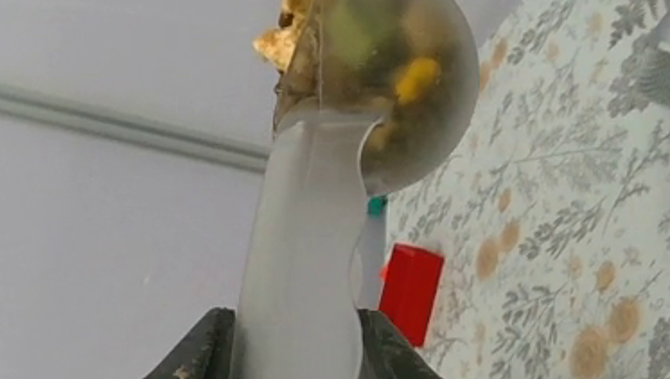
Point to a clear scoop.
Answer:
(376, 63)

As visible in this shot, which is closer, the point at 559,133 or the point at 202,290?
the point at 559,133

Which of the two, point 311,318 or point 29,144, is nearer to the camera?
point 311,318

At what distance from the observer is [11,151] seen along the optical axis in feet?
3.107

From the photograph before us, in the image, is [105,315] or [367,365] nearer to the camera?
[367,365]

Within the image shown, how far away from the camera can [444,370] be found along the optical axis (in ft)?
2.415

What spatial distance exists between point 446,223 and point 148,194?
39.6cm

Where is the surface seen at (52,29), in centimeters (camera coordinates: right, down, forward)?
(-31.4, -17.7, 85.9)

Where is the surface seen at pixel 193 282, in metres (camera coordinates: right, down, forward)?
(-0.177, 0.117, 0.955)

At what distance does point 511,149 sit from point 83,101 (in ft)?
1.801

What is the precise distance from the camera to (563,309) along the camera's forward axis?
22.70 inches

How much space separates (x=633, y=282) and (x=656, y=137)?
0.097 metres

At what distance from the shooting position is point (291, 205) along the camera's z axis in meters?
0.148

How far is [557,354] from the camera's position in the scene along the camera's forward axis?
570 millimetres

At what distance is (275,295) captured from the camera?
13.5 centimetres

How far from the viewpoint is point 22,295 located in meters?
0.874

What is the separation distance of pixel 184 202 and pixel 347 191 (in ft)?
2.854

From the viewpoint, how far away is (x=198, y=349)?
0.387ft
